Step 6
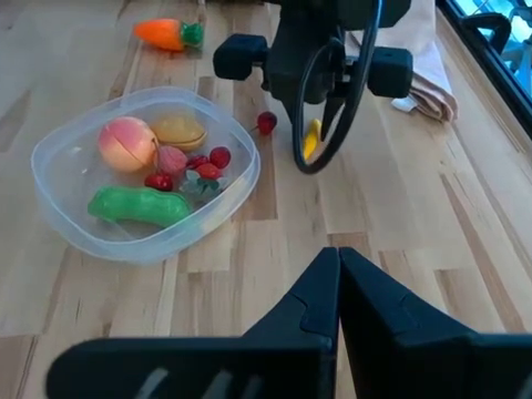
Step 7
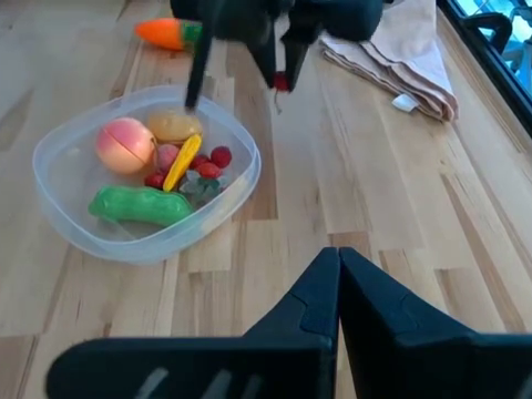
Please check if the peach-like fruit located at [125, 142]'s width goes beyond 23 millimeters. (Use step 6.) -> yes
